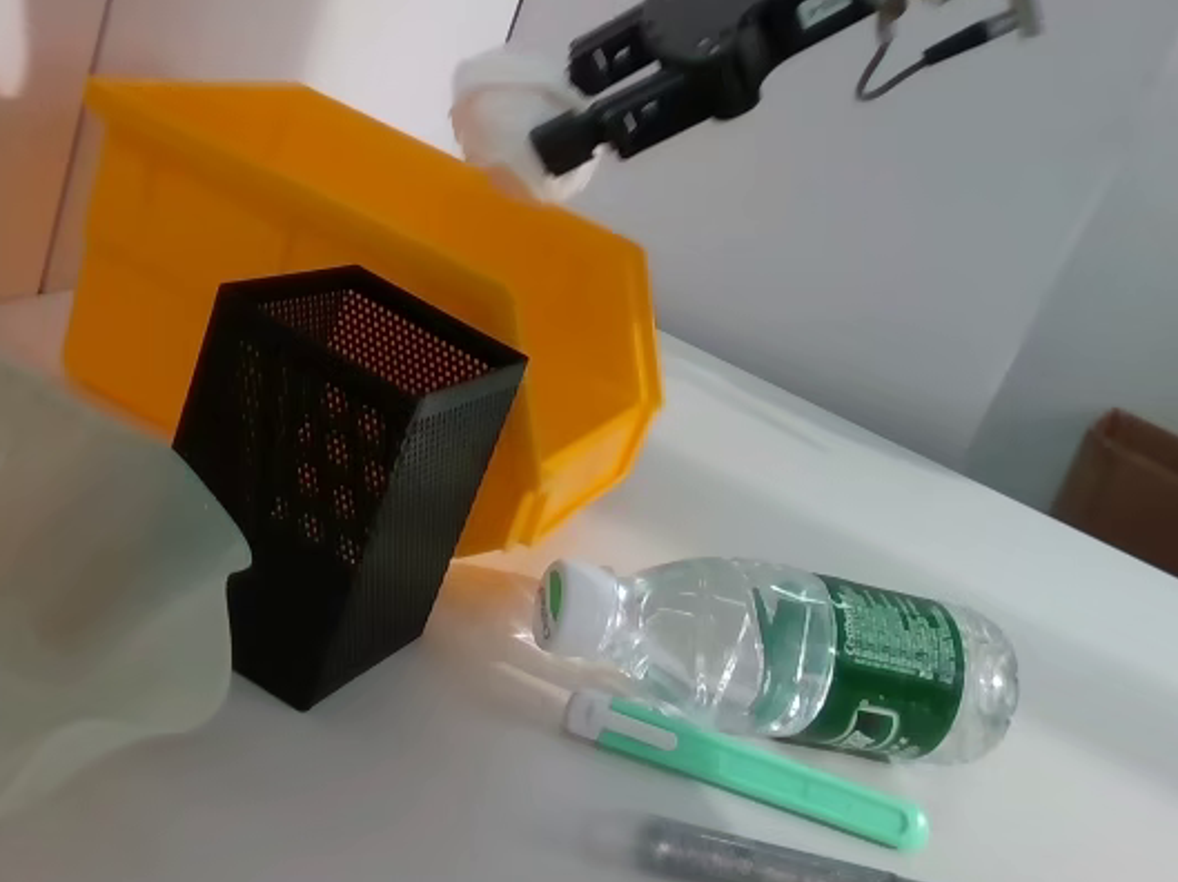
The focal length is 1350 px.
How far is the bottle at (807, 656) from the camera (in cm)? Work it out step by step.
Actual span ≈ 17.9 cm
Edges: (536, 612), (1015, 691)
Span in the image = √((1015 - 536)² + (691 - 612)²) = 485 px
Depth = focal length × actual span / span in the image = 1350 × 17.9 / 485 = 49.8 cm
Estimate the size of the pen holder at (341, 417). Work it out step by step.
Actual span ≈ 13.0 cm
Edges: (239, 671), (389, 285)
Span in the image = √((389 - 239)² + (671 - 285)²) = 414 px
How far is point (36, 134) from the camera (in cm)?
55.6
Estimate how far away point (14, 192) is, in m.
0.562
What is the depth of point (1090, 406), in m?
2.824
